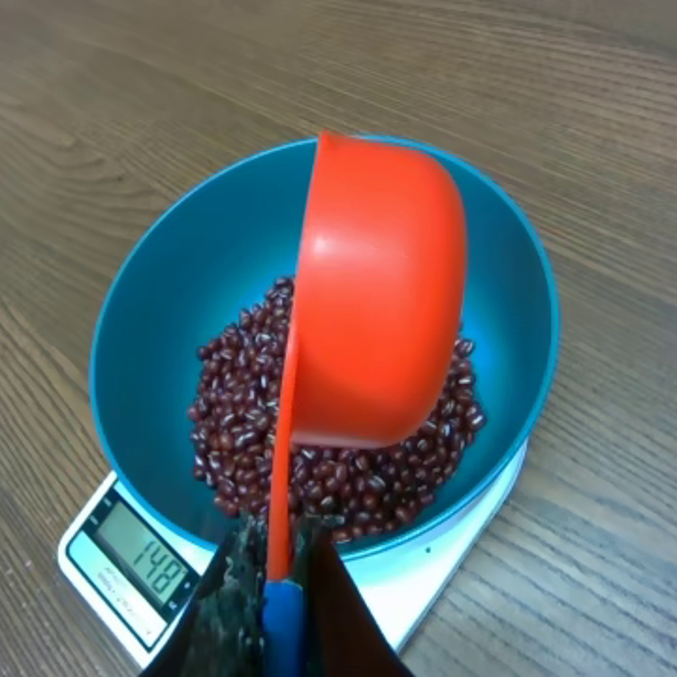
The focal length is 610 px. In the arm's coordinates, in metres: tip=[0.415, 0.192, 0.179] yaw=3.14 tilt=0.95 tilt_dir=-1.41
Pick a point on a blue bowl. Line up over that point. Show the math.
Blue bowl: pixel (217, 247)
Spot straight below the gripper: (394, 630)
Offset right in the picture ≈ -0.061 m
Offset up in the picture ≈ 0.152 m
Picture right, in the arm's axes = (cos(yaw), sin(yaw)) = (cos(3.14), sin(3.14)) = (-1.000, 0.002)
Picture up, in the arm's axes = (-sin(yaw), cos(yaw)) = (-0.002, -1.000)
Move = offset right × picture right + offset up × picture up = -0.061 × (-1.000, 0.002) + 0.152 × (-0.002, -1.000) = (0.061, -0.152) m
Goal = tip + move = (0.415, 0.192) + (0.061, -0.152) = (0.476, 0.040) m
Length of the move = √(0.061² + (-0.152)²) = 0.164 m
Lined up before the move (within 0.02 m)? 0.164 ≥ 0.02, so no
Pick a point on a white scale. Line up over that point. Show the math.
White scale: pixel (134, 566)
Spot straight below the gripper: (394, 630)
Offset right in the picture ≈ -0.116 m
Offset up in the picture ≈ 0.027 m
Picture right, in the arm's axes = (cos(yaw), sin(yaw)) = (cos(3.14), sin(3.14)) = (-1.000, 0.002)
Picture up, in the arm's axes = (-sin(yaw), cos(yaw)) = (-0.002, -1.000)
Move = offset right × picture right + offset up × picture up = -0.116 × (-1.000, 0.002) + 0.027 × (-0.002, -1.000) = (0.116, -0.027) m
Goal = tip + move = (0.415, 0.192) + (0.116, -0.027) = (0.531, 0.165) m
Length of the move = √(0.116² + (-0.027)²) = 0.119 m
Lined up before the move (within 0.02 m)? 0.119 ≥ 0.02, so no
